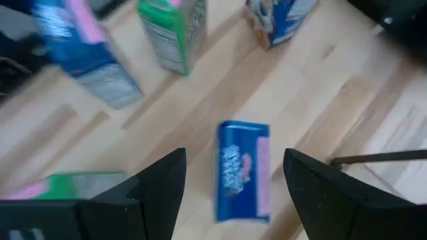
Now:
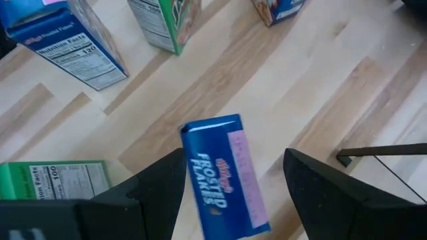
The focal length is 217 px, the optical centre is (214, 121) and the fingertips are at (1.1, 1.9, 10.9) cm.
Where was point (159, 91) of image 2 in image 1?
[170, 108]
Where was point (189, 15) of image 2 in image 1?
[198, 43]
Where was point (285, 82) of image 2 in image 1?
[283, 98]
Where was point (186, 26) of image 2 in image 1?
[195, 52]
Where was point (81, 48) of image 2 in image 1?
[109, 74]
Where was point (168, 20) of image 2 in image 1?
[181, 49]
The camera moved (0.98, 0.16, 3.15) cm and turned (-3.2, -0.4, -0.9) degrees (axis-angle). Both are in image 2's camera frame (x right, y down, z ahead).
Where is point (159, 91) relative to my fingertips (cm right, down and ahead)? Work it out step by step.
In image 1: (170, 108)
Lens distortion: small
With the camera's turn undone = (170, 108) rotated by (3.2, 0.4, 0.9) degrees = (172, 95)
Disparity in x = 172 - 159 = 13 px
Pixels from centre = 172 - 214 = -42 px
Depth = (focal length * move right - pixels from centre * move ahead) / disparity = (217 * 0.98 - (-42) * 3.15) / 13 = (212.66 - (-132.3)) / 13 = 344.96 / 13 = 26.5 cm
Right of the camera = (x - centre x) * depth / focal length = (159 - 214) * 26.5 / 217 = -6.7 cm
Down from the camera = (y - centre y) * depth / focal length = (91 - 121) * 26.5 / 217 = -3.7 cm
From the fingertips = (right, down, depth) - fingertips = (-6.7, -3.7, 26.5) - (1.1, 1.9, 10.9) = (-7.8, -5.6, 15.6) cm
If I closed now, would that point be between the fingertips? no
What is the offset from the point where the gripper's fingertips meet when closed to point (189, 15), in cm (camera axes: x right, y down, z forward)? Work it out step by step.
In image 1: (198, 43)
Lens distortion: small
With the camera's turn undone = (198, 43) rotated by (3.2, 0.4, 0.9) degrees = (201, 29)
Disparity in y = 29 - 15 = 14 px
Pixels from centre = 29 - 121 = -92 px
Depth = (focal length * move down - pixels from centre * move ahead) / disparity = (217 * 0.16 - (-92) * 3.15) / 14 = (34.72 - (-289.8)) / 14 = 324.52 / 14 = 23.2 cm
Right of the camera = (x - centre x) * depth / focal length = (189 - 214) * 23.2 / 217 = -2.7 cm
Down from the camera = (y - centre y) * depth / focal length = (15 - 121) * 23.2 / 217 = -11.3 cm
From the fingertips = (right, down, depth) - fingertips = (-2.7, -11.3, 23.2) - (1.1, 1.9, 10.9) = (-3.8, -13.2, 12.3) cm
If I closed now, would that point be between the fingertips? no
